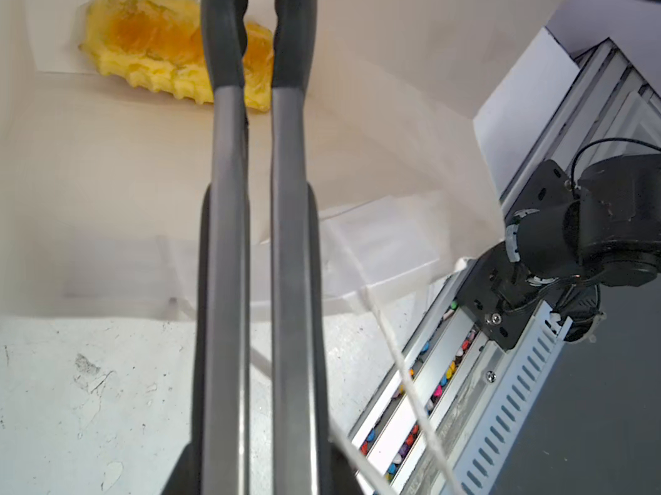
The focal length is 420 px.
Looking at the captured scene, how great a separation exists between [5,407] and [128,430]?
0.264ft

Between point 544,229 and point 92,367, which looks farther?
point 544,229

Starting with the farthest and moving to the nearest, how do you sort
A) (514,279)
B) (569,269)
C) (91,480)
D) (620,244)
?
(514,279), (569,269), (620,244), (91,480)

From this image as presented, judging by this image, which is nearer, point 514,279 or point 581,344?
point 514,279

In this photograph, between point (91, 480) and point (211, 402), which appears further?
point (91, 480)

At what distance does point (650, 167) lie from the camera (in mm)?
343

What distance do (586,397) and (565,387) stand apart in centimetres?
2.8

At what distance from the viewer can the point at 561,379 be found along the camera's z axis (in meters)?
0.465

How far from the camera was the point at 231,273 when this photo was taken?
78 millimetres

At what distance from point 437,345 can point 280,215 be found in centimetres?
35.7

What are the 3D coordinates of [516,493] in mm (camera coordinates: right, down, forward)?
(161, 205, 419)

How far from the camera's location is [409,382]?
0.382m

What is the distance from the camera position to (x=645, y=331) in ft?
1.731

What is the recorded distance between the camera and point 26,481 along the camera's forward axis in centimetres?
25.3

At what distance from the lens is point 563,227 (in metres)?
0.378

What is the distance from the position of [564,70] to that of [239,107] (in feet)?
1.890

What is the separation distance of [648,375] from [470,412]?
235 millimetres

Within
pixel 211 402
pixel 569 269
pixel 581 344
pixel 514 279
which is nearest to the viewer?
pixel 211 402

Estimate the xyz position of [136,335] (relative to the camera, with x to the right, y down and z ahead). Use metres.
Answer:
(-0.144, 0.061, 0.295)

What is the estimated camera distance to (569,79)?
0.554 m

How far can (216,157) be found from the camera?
8.4 cm

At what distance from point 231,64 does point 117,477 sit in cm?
29.3

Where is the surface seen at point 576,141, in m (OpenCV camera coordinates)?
(0.278, -0.117, 0.537)
